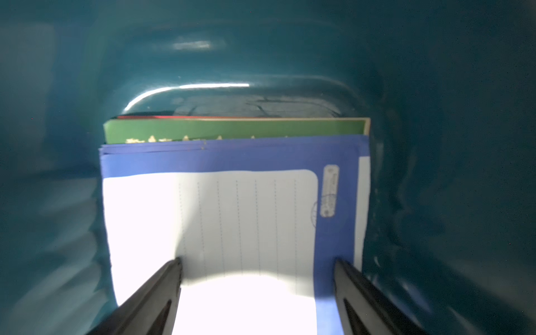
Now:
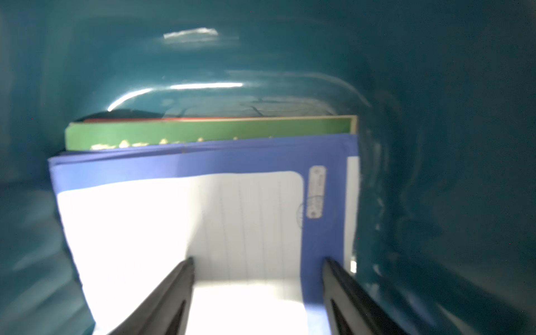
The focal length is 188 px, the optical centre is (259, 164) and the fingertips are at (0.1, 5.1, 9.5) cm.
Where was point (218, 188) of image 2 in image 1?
[236, 184]
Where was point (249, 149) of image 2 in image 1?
[267, 147]
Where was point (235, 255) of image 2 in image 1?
[248, 249]
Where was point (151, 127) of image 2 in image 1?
[176, 124]
